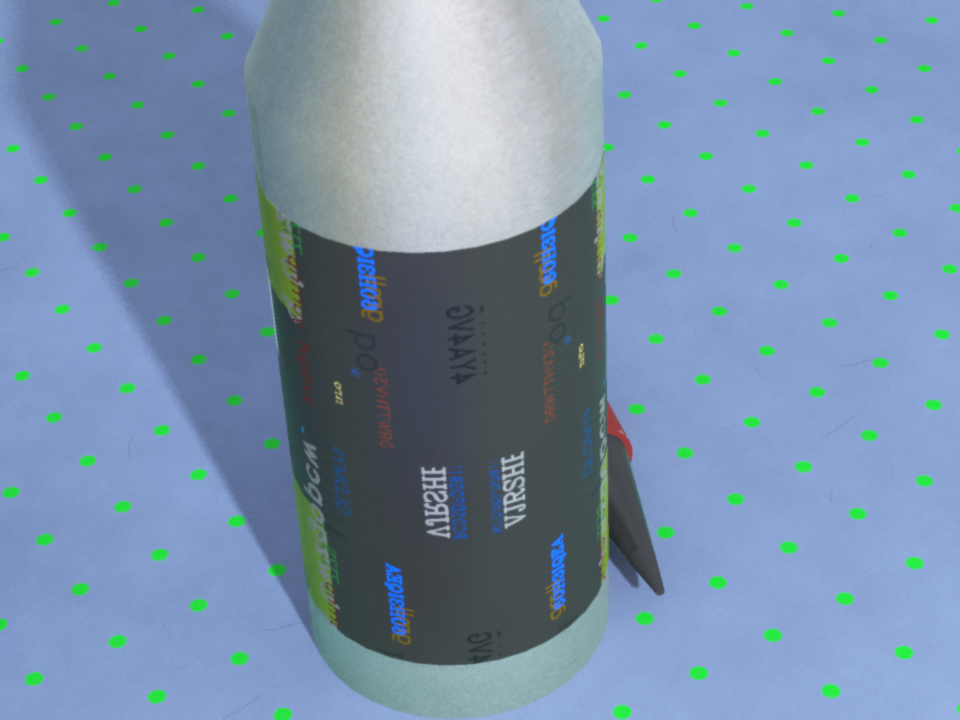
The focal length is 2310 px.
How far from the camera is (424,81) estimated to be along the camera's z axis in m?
0.37

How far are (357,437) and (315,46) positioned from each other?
7.6cm

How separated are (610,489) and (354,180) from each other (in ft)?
0.42

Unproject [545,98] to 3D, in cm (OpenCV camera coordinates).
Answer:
(1.1, -4.3, 37.5)

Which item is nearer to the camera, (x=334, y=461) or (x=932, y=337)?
(x=334, y=461)

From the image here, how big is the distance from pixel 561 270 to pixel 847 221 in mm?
198

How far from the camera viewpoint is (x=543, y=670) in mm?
451

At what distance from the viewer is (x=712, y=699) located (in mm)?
453

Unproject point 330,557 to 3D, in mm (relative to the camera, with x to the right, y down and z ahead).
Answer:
(-28, 38, 439)

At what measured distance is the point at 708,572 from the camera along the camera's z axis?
1.579 ft

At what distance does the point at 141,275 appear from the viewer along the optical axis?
1.877 feet

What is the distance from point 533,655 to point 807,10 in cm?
27.7

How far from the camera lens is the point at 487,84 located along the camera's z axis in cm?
37.0

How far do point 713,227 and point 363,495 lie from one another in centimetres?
18.6

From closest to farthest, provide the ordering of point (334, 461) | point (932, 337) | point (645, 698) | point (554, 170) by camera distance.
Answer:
1. point (554, 170)
2. point (334, 461)
3. point (645, 698)
4. point (932, 337)

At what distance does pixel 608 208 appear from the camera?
58.6cm

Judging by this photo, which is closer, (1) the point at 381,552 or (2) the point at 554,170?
(2) the point at 554,170

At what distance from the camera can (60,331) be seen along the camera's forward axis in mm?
556

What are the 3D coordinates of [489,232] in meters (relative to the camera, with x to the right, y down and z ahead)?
(0.002, -0.021, 0.382)

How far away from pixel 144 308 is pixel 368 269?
18.6 centimetres

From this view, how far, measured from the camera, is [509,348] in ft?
1.31

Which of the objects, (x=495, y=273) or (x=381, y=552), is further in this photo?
(x=381, y=552)

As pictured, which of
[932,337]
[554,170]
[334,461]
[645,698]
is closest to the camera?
[554,170]
